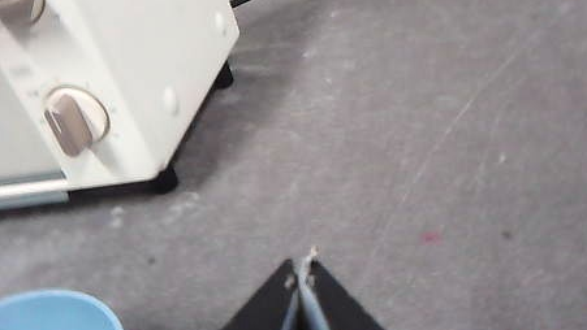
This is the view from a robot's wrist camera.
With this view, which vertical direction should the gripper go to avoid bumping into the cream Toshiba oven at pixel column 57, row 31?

Down

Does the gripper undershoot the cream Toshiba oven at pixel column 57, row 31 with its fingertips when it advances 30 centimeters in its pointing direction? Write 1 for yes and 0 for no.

0

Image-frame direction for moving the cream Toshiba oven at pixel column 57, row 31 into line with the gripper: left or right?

Right

